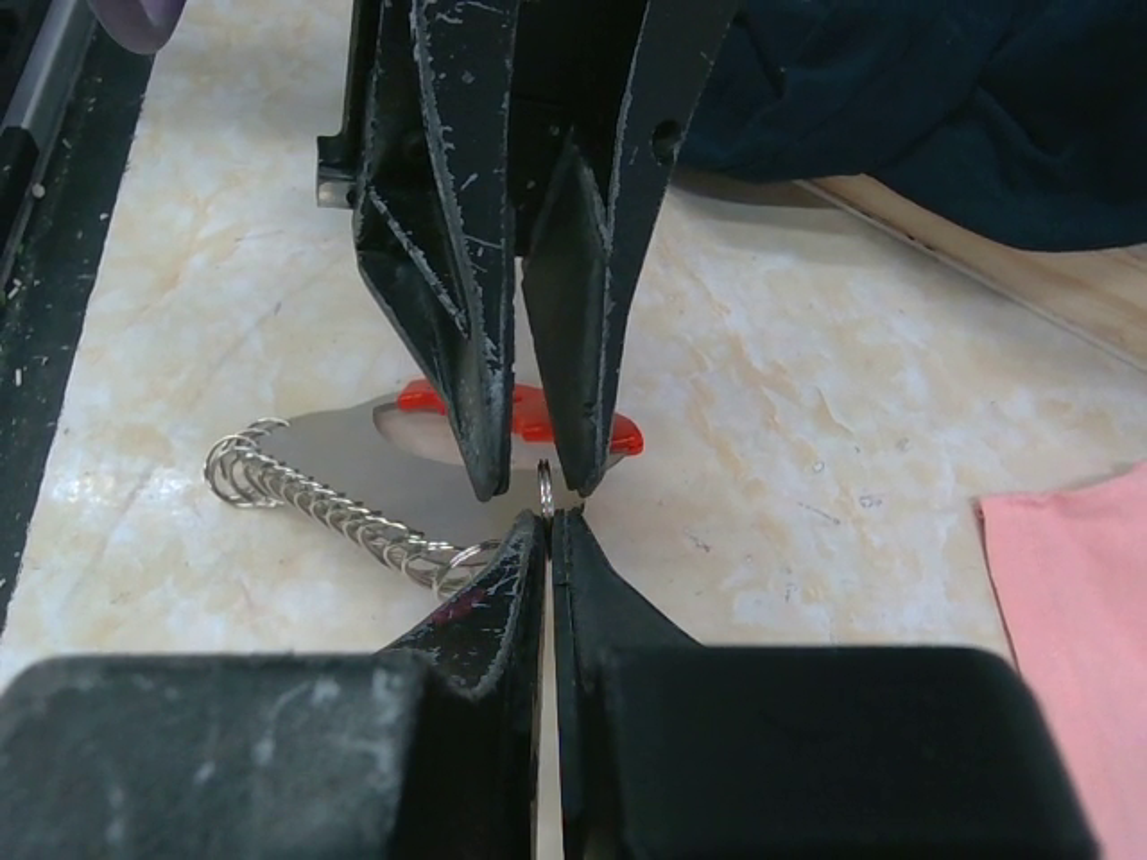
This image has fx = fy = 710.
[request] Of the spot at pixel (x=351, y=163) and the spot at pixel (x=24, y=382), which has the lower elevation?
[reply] the spot at pixel (x=24, y=382)
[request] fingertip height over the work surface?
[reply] 4.1 in
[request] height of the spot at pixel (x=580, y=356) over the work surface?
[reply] 4.5 in
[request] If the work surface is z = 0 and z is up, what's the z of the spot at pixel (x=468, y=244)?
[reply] 5.4 in
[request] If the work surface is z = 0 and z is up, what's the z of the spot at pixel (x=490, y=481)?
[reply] 3.9 in
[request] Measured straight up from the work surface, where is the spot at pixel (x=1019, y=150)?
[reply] 2.7 in
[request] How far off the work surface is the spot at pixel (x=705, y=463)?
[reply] 0.0 in
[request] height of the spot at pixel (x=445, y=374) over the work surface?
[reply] 3.8 in
